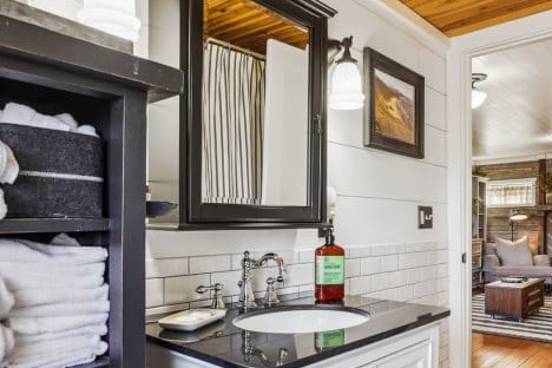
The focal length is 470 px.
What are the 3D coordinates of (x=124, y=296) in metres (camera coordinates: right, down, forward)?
(-0.27, 0.21, 0.86)

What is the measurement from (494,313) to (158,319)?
530cm

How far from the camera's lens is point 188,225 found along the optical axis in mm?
1255

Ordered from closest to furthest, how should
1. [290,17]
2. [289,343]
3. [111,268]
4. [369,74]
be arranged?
1. [111,268]
2. [289,343]
3. [290,17]
4. [369,74]

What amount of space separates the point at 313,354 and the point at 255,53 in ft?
3.09

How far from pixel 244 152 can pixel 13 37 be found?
80 centimetres

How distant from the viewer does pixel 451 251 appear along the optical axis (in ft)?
8.81

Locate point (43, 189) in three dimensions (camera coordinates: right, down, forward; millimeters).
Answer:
(-398, 11, 829)

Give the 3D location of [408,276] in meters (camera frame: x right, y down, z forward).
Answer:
(0.68, 0.47, 2.33)

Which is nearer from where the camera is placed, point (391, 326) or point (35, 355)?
point (35, 355)

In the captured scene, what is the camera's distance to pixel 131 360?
0.85 meters

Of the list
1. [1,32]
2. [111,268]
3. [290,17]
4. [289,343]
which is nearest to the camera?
[1,32]

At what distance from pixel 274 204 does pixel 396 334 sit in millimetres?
551

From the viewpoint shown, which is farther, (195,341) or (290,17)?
(290,17)

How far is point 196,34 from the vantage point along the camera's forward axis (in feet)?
4.31

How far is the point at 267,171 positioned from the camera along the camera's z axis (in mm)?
1522

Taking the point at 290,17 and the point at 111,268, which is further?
the point at 290,17

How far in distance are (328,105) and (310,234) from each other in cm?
51

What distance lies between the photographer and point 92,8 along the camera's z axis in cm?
110

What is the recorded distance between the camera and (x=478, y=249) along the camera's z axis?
25.8 ft

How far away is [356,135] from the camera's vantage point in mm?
2090

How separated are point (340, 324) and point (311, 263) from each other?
32 cm

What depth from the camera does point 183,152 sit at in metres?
1.27
